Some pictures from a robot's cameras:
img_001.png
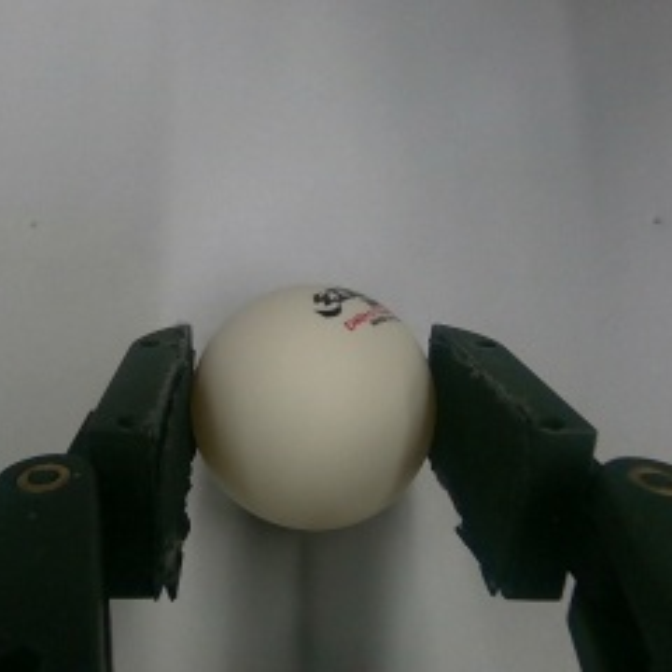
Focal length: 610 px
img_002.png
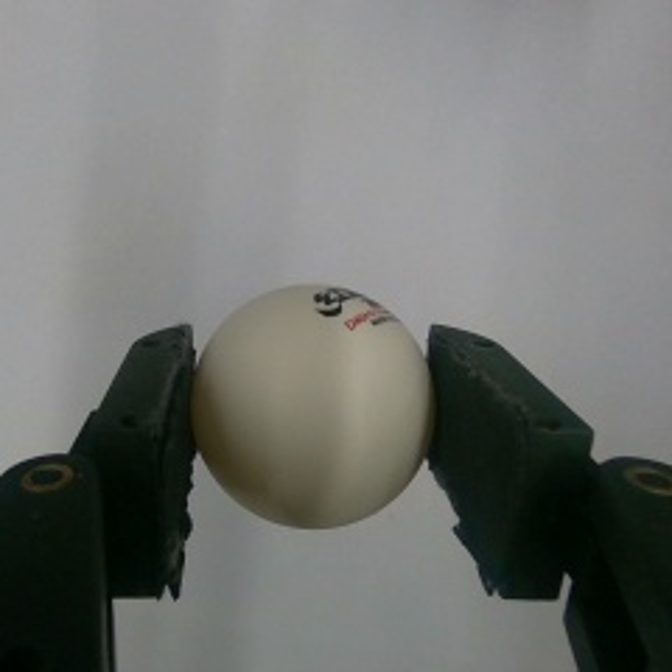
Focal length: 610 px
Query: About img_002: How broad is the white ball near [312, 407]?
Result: 3.3 centimeters
